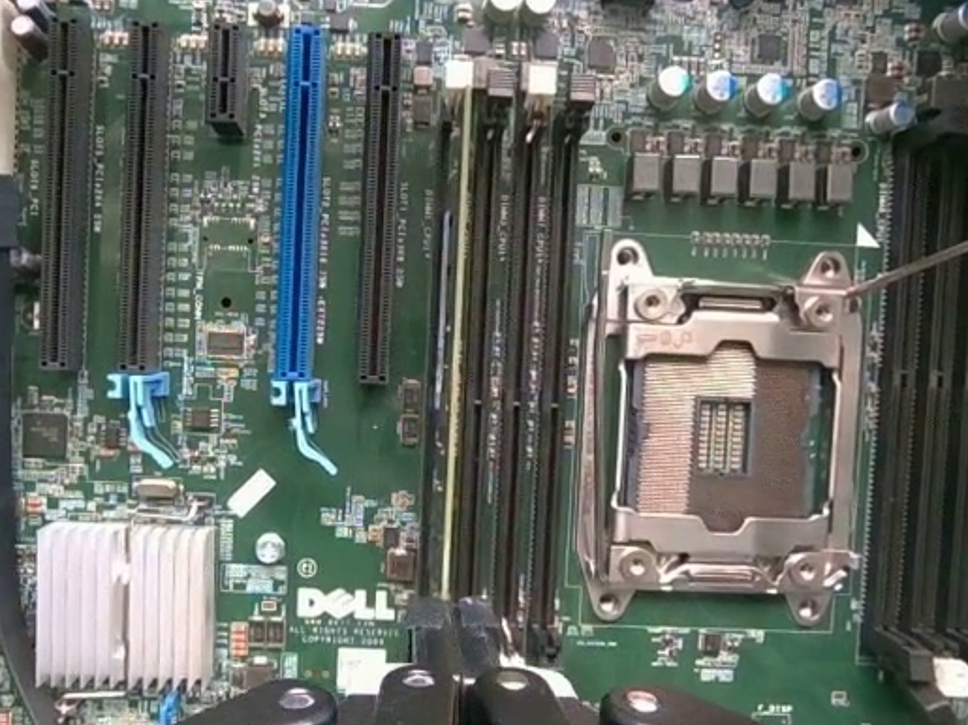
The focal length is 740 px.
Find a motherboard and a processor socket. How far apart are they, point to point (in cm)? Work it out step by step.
Motherboard: pixel (559, 369), depth ~ 19.6 cm
Processor socket: pixel (718, 436), depth ~ 19.9 cm
Offset across the image ~ 4.7 cm
Depth offset = 19.9 - 19.6 = 0.3 cm
Distance = sqrt(offset across the image**2 + depth offset**2) = sqrt(4.7**2 + 0.3**2) = 4.7 cm
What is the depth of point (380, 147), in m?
0.192
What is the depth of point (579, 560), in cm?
19.9
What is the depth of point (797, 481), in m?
0.199
